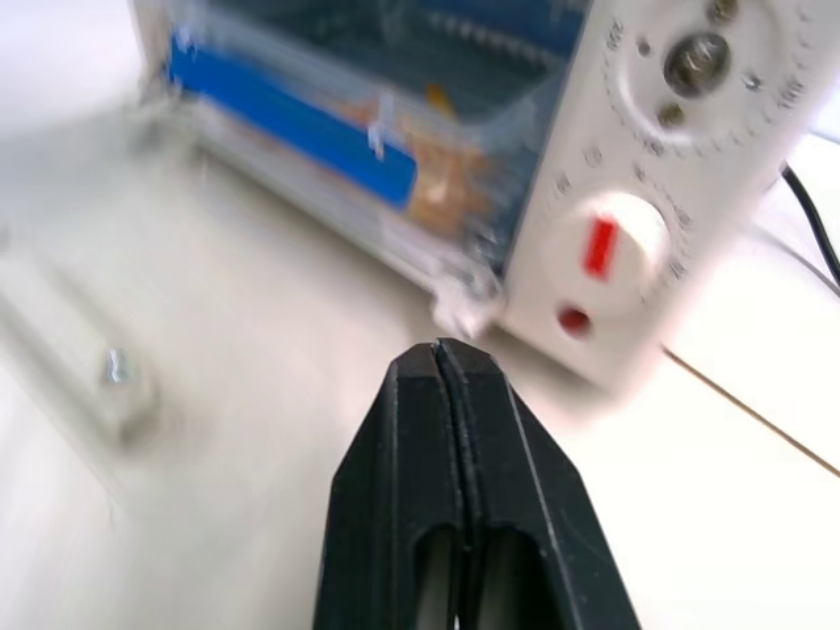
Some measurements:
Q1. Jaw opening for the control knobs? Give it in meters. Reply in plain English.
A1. The control knobs: about 0.041 meters.

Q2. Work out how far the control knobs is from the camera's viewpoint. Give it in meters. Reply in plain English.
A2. Somewhere near 0.165 meters.

